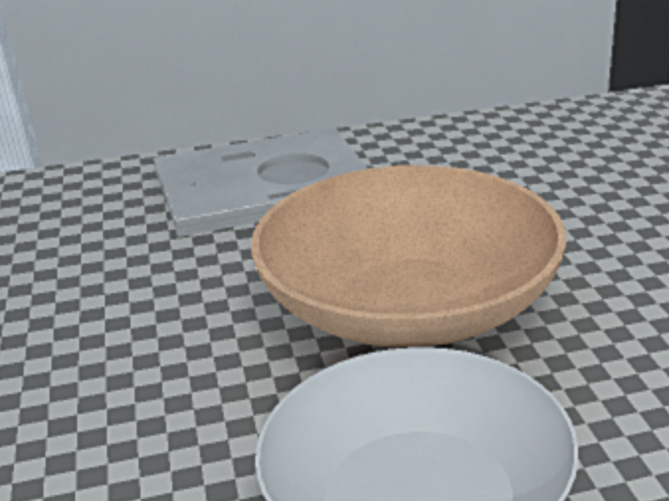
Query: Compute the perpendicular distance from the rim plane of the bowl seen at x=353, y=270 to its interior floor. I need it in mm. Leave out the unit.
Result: 46
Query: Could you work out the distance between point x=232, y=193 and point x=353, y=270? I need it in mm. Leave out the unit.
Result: 141
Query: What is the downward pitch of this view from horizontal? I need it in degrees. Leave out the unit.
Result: 30
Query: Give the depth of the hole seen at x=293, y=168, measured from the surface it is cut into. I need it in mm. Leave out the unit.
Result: 6
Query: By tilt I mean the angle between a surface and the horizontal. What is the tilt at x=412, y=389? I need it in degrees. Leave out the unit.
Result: 48
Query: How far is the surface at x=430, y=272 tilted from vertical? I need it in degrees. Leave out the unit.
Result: 90
